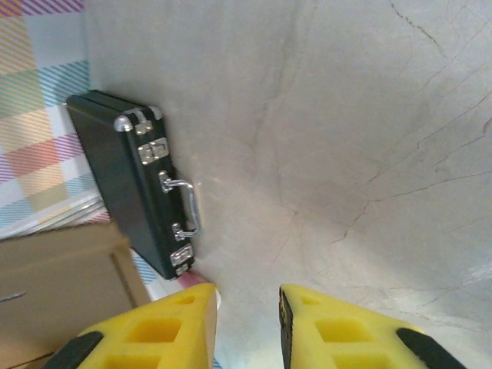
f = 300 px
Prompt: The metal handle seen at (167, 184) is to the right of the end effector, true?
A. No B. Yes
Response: A

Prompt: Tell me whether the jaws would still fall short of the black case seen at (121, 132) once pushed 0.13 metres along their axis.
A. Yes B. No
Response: A

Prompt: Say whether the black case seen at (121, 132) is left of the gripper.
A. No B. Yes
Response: B

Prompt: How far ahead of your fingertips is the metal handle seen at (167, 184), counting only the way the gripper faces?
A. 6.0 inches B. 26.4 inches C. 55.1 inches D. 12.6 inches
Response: D

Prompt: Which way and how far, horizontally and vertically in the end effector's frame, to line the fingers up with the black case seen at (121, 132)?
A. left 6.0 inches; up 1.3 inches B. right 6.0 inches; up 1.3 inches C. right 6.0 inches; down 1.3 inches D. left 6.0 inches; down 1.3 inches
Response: D

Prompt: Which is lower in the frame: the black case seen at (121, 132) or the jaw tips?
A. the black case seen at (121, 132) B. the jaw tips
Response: B

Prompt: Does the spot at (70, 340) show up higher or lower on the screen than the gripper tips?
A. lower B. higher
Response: A

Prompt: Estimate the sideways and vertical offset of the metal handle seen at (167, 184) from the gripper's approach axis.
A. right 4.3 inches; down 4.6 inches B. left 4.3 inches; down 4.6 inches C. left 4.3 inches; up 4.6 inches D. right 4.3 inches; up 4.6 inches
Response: B

